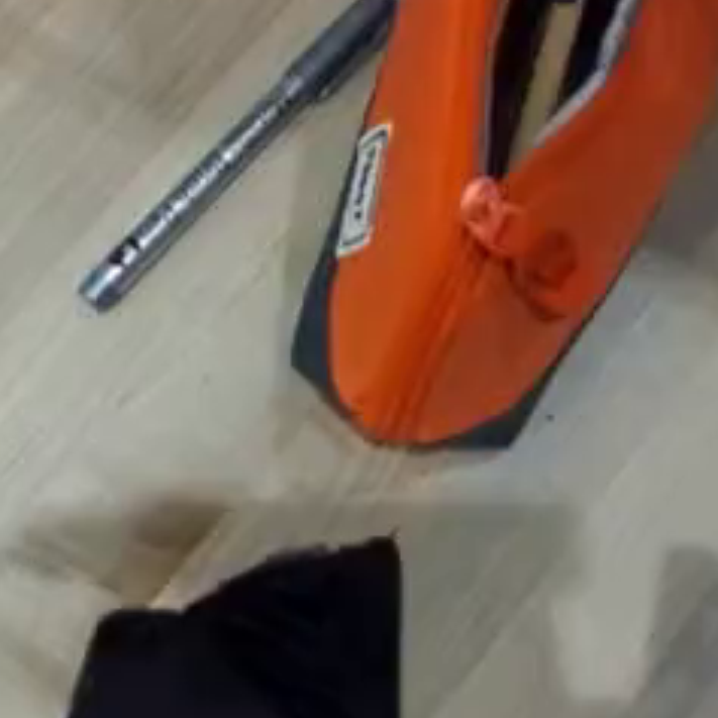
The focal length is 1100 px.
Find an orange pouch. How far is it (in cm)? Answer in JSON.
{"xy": [477, 259], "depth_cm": 27.1}
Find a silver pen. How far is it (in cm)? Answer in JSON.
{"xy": [322, 68], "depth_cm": 35.8}
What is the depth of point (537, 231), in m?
0.277
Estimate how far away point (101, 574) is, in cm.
34.0
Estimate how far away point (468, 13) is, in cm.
27.1
